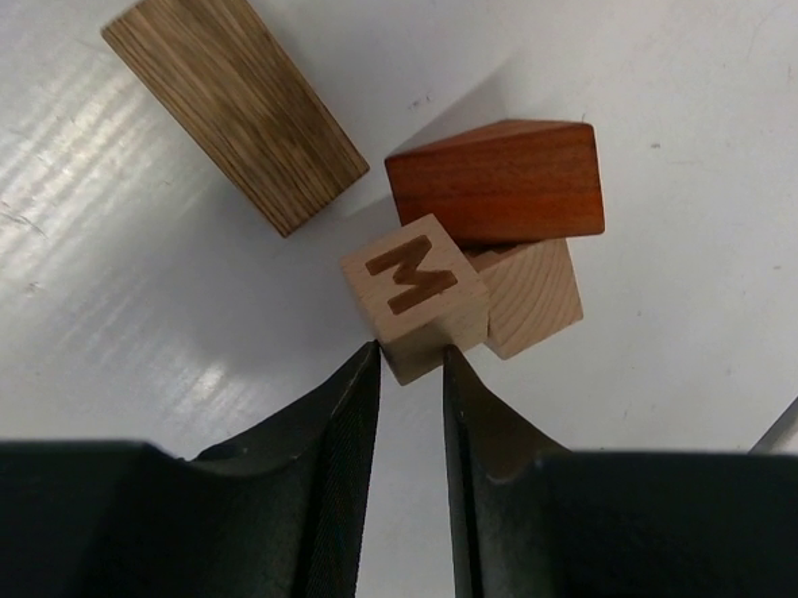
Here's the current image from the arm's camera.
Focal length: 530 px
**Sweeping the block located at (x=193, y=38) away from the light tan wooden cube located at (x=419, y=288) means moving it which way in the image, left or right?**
Left

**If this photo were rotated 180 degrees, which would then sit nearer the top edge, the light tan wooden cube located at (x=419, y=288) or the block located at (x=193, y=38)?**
The light tan wooden cube

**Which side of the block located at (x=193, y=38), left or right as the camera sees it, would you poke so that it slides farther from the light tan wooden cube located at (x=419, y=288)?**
Right

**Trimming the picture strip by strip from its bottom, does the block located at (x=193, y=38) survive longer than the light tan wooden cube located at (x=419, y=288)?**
Yes

